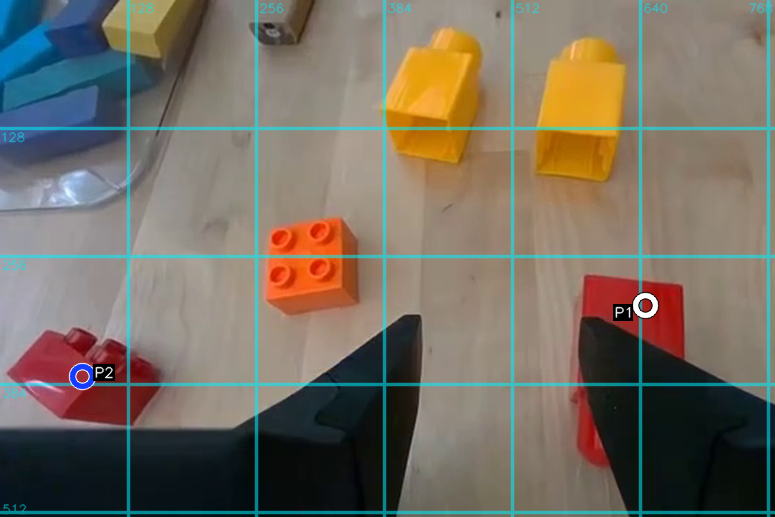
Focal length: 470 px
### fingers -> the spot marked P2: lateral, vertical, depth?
Left: 14.2 cm, down: 3.7 cm and forward: 4.1 cm.

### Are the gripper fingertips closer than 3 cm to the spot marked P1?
No.

